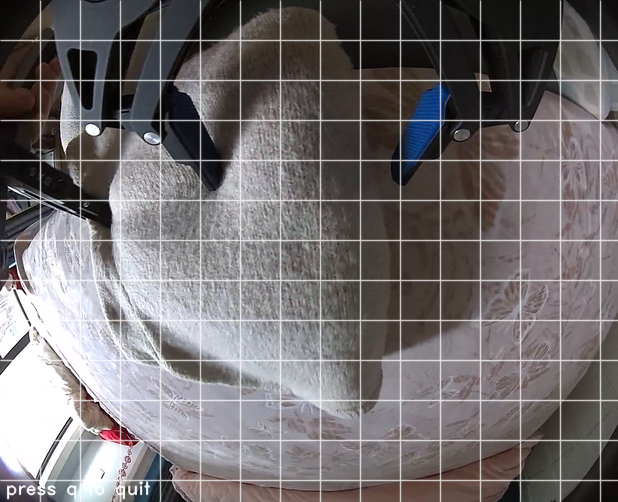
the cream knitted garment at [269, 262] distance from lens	10.4cm
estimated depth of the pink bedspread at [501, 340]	18.3cm
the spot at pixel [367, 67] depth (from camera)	11.3cm
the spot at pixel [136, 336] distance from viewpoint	16.3cm
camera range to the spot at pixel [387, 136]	13.2cm
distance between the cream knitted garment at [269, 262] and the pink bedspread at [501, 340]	25.9cm
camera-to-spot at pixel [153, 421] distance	43.6cm
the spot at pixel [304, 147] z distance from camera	8.7cm
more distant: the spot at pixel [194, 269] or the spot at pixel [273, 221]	The spot at pixel [194, 269]
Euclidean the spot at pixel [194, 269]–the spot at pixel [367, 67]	16.0cm
